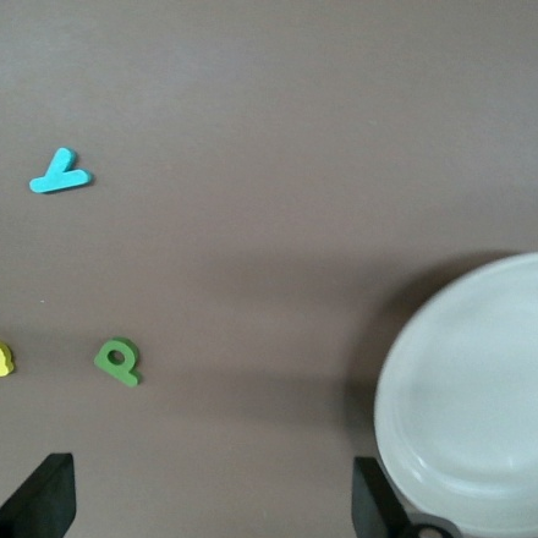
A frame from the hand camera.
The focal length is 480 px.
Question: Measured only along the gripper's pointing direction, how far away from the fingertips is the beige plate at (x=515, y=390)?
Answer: The beige plate at (x=515, y=390): 0.153 metres.

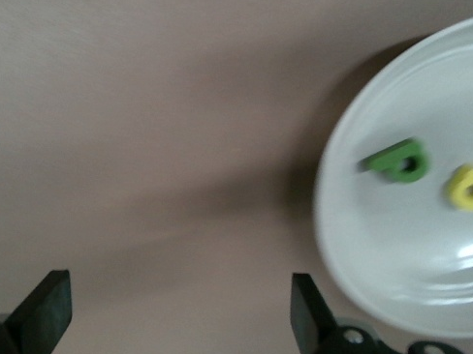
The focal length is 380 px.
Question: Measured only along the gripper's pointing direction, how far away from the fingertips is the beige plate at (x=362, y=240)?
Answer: The beige plate at (x=362, y=240): 0.074 metres.

